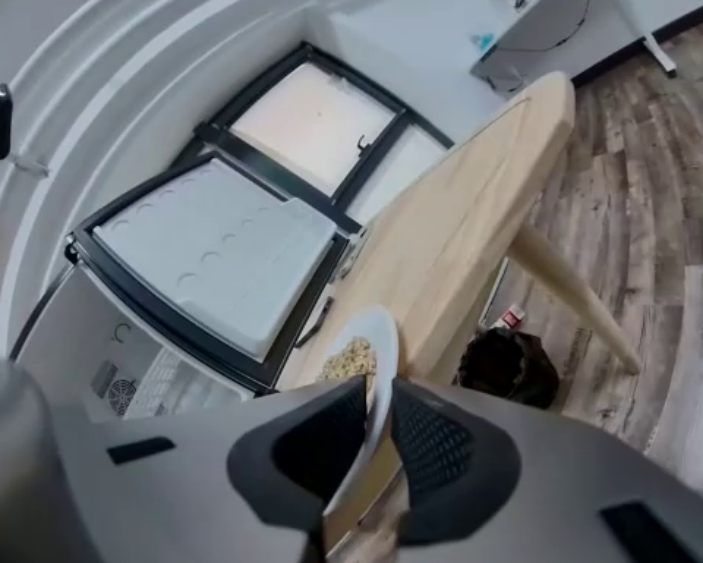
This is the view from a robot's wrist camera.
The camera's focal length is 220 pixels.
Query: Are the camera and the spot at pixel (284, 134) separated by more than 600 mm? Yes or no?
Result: Yes.
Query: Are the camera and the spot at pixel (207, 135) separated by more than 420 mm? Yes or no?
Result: Yes.
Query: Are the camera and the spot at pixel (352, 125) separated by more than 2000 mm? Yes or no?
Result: No.
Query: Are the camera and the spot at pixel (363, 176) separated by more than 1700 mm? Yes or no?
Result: No.
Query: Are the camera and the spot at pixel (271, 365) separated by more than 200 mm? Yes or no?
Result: Yes.
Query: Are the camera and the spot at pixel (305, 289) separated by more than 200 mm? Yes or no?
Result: Yes.
